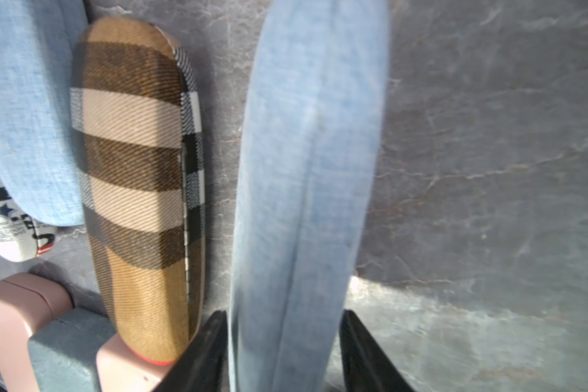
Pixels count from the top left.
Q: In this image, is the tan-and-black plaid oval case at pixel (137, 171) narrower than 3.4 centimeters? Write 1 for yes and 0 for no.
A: 0
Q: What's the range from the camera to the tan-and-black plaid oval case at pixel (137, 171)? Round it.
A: about 0.09 meters
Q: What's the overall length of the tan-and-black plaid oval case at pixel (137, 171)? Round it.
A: about 0.15 meters
